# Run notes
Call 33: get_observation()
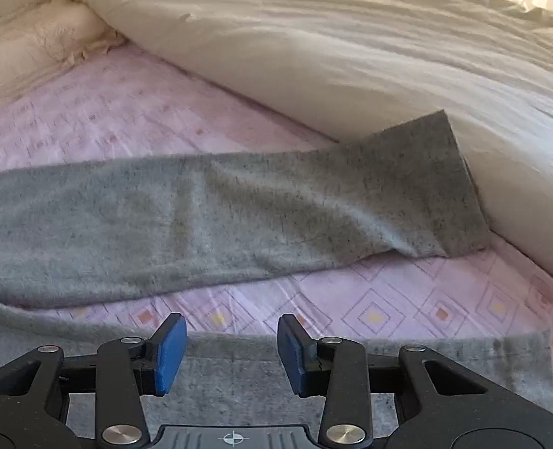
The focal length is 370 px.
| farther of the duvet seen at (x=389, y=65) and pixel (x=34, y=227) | The duvet seen at (x=389, y=65) |
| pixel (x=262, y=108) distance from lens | 47cm |
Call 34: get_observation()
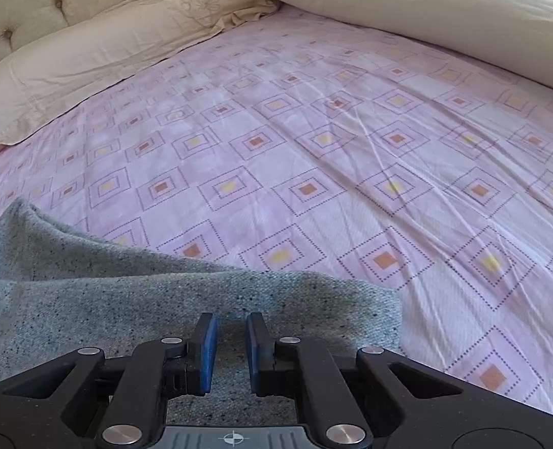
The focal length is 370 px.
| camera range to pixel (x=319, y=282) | 15cm |
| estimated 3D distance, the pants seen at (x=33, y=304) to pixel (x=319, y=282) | 17cm |
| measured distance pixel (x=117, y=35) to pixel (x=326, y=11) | 38cm |
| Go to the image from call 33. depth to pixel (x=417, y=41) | 49cm |
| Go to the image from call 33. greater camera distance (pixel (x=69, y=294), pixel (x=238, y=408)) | Pixel (x=69, y=294) |
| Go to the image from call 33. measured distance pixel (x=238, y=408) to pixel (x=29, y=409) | 17cm |
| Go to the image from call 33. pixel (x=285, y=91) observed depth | 45cm |
